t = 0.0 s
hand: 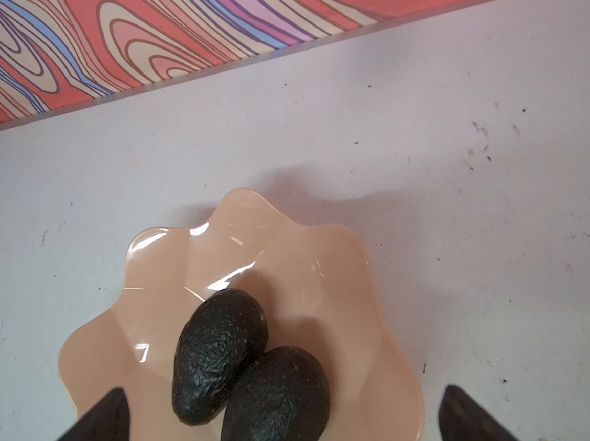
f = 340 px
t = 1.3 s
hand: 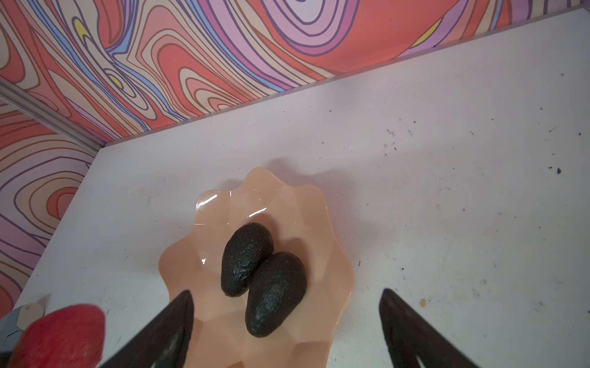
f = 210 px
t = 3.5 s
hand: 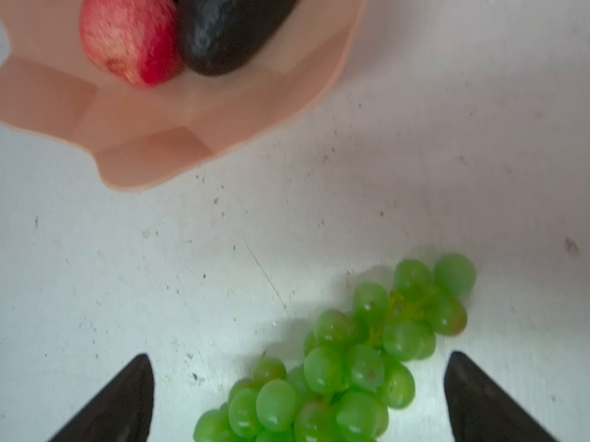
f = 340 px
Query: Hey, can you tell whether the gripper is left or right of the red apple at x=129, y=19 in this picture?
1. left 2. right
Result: 2
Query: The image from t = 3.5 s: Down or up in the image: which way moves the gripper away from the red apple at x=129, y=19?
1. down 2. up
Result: 1
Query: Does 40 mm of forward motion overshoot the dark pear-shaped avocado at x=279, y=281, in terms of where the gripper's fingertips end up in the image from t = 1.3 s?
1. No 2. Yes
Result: 1
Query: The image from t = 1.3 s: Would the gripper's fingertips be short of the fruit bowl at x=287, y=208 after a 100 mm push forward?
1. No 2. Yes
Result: 2
